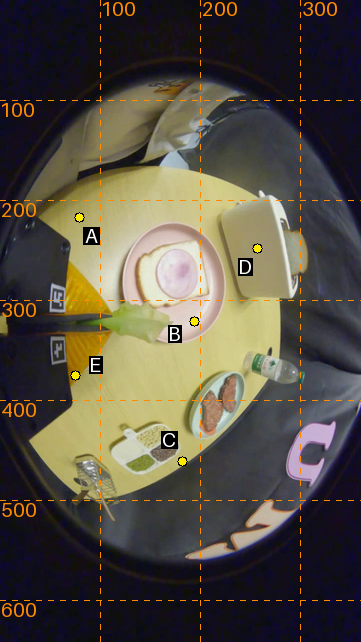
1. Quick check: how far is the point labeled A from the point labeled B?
29.8cm
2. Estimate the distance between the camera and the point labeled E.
8.2cm
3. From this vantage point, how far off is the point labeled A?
17.5cm
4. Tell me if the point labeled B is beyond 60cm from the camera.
Nope
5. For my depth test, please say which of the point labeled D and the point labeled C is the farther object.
The point labeled C
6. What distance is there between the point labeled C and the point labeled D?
59.4cm
